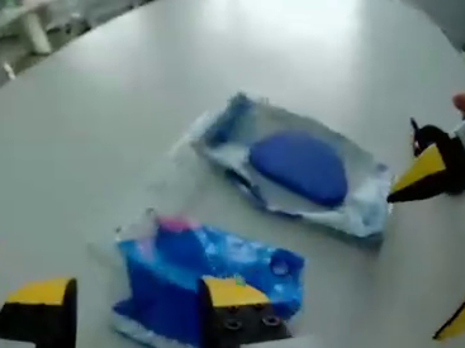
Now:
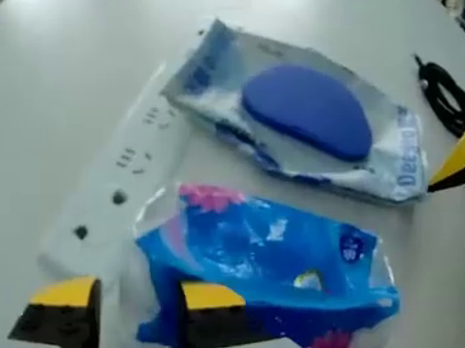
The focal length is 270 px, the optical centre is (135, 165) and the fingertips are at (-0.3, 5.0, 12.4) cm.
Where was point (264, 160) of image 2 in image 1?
[254, 197]
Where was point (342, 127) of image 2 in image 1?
[324, 179]
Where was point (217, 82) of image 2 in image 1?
[232, 140]
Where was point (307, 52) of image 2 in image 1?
[307, 121]
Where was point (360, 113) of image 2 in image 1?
[342, 169]
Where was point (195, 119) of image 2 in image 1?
[212, 165]
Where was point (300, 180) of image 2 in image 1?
[282, 215]
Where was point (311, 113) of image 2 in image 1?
[300, 168]
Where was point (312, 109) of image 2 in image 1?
[301, 165]
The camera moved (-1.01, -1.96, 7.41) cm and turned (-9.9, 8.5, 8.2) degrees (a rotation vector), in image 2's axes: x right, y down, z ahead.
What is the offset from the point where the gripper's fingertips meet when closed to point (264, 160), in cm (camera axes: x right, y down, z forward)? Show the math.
Same point in image 1: (254, 197)
Lens distortion: large, but it has little effect on this depth
With the camera's turn undone = (254, 197) rotated by (9.9, -8.5, -8.2) degrees = (209, 136)
Disparity in x = 209 − 264 = -55 px
Pixels from centre = 209 − 135 = 74 px
Depth = (focal length × move right − pixels from centre × move ahead) ÷ disparity = (270 × (-1.01) − 74 × 7.41) ÷ (-55) = (-272.7 − 548.34) ÷ (-55) = -821.04 ÷ (-55) = 14.9 cm
Right of the camera ≈ 7.7 cm
Down from the camera ≈ -0.4 cm
From the fingertips = (right, down, depth) − fingertips = (7.7, -0.4, 14.9) − (-0.3, 5.0, 12.4) = (8.0, -5.4, 2.5) cm
Is that point where the fingertips would close? no
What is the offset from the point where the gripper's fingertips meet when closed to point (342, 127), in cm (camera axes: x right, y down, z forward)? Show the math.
Same point in image 1: (324, 179)
Lens distortion: too large to triangulate
Depth by eye ≈ 15.3 cm
Right of the camera ≈ 15.2 cm
Down from the camera ≈ -2.8 cm
From the fingertips = (right, down, depth) − fingertips = (15.2, -2.8, 15.3) − (-0.3, 5.0, 12.4) = (15.5, -7.8, 2.9) cm
Is that point where the fingertips would close? no
